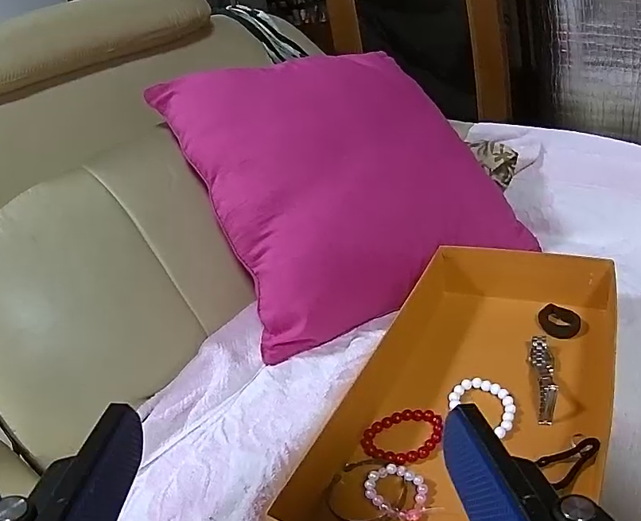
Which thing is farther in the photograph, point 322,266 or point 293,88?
point 293,88

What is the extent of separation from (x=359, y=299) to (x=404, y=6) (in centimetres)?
77.9

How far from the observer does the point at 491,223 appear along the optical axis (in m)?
0.586

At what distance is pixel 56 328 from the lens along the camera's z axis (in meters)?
0.445

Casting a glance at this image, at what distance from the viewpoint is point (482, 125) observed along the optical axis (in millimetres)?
884

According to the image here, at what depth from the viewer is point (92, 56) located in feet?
1.955

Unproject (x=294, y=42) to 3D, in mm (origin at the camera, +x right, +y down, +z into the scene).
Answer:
(-48, -453, 943)

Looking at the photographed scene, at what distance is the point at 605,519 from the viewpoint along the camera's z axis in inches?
2.69

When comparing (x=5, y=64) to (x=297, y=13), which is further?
(x=297, y=13)

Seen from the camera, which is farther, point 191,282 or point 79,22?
point 79,22

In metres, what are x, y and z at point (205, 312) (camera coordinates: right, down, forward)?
(-0.127, 0.057, 0.527)

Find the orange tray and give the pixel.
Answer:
(604, 342)

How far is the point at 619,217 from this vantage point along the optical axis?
2.076 ft

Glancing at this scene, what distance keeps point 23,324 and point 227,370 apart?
221mm

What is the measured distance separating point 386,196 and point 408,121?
13.4 cm

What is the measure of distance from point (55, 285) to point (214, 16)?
0.666 metres

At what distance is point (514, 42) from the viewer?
3.194 feet

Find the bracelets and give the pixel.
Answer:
[402,433]

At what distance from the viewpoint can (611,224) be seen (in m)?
0.636
